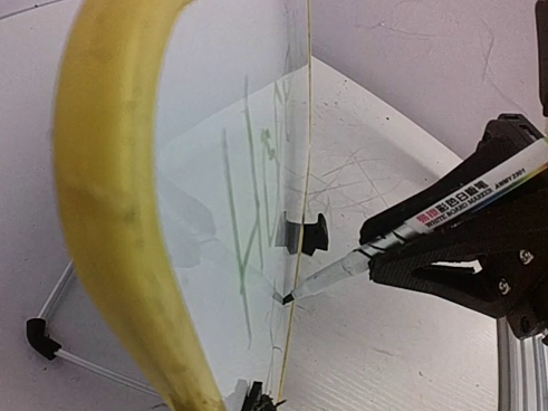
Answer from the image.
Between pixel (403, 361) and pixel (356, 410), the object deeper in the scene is pixel (403, 361).
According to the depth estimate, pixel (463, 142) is 673 mm from the camera.
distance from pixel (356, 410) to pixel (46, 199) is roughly 267 mm
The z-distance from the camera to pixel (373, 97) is 637 mm.
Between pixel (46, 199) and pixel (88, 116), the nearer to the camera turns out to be pixel (88, 116).
